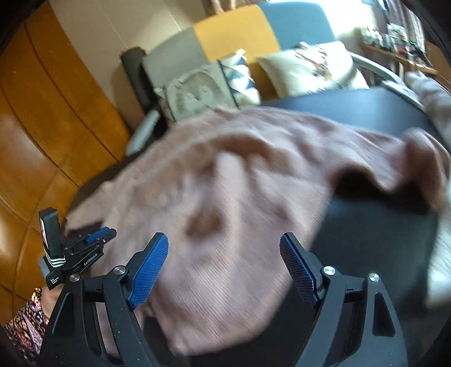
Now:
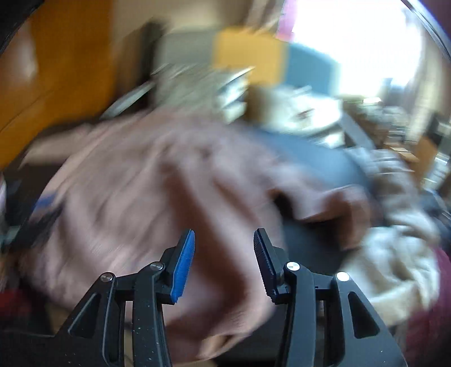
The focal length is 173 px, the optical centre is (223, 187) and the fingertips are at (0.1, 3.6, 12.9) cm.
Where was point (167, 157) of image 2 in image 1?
[208, 162]
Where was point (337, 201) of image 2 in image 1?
[413, 150]
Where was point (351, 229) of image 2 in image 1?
[438, 181]
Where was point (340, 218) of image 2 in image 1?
[423, 171]
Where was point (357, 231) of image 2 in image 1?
[443, 182]
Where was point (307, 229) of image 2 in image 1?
[394, 197]
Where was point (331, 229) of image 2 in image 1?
[418, 187]
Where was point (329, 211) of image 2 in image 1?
[409, 165]
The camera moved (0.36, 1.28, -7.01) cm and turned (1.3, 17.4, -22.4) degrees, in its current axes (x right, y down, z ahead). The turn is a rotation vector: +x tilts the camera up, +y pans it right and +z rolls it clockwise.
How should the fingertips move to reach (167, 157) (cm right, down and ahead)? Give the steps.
Match in image 1: (208, 162)
Lens distortion: too large to triangulate
Depth by eye ≈ 33.9 cm
Right of the camera ≈ -11.5 cm
Down from the camera ≈ -6.1 cm
From the fingertips = (right, down, depth) - fingertips = (-11.5, -6.1, 33.9) - (0.1, 3.6, 12.9) = (-11.6, -9.7, 21.0) cm
If I closed now, would that point be between the fingertips? no
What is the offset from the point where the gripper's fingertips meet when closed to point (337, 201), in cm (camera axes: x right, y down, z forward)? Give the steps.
Match in image 1: (413, 150)
Lens distortion: too large to triangulate
Depth by eye ≈ 24.1 cm
Right of the camera ≈ 19.0 cm
Down from the camera ≈ 2.3 cm
From the fingertips = (right, down, depth) - fingertips = (19.0, 2.3, 24.1) - (0.1, 3.6, 12.9) = (18.9, -1.3, 11.2) cm
If I closed now, would that point be between the fingertips? no
